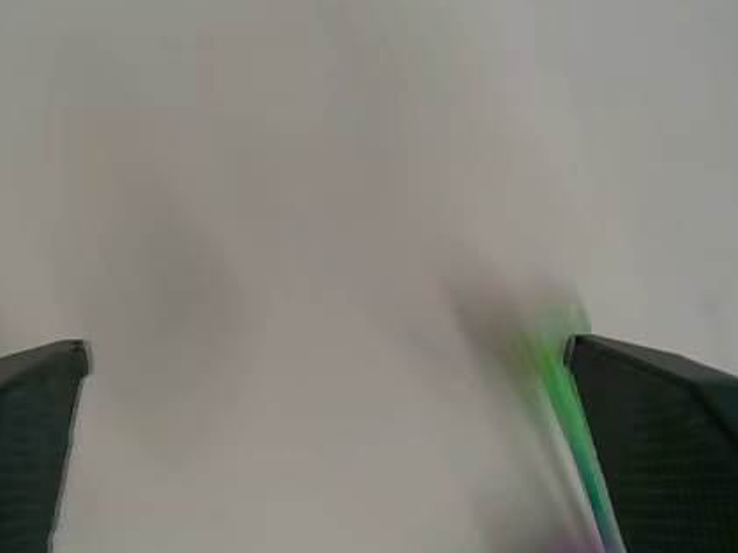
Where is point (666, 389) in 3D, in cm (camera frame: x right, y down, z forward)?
(3.3, 1.3, 8.0)

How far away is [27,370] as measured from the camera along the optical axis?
0.077 metres

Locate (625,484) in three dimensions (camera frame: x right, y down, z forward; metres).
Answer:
(0.032, 0.026, 0.089)

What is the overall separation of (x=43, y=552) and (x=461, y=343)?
123 millimetres

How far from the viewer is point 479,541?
0.172 m

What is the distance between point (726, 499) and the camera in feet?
0.227

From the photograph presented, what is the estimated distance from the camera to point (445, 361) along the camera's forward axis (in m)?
0.180

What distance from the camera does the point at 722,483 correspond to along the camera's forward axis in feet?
0.229

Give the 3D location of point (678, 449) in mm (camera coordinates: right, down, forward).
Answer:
(33, 19, 77)

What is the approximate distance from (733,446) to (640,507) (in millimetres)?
20

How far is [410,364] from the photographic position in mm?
176

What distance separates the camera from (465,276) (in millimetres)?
188

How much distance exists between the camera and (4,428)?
0.069 metres

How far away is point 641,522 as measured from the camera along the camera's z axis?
84mm
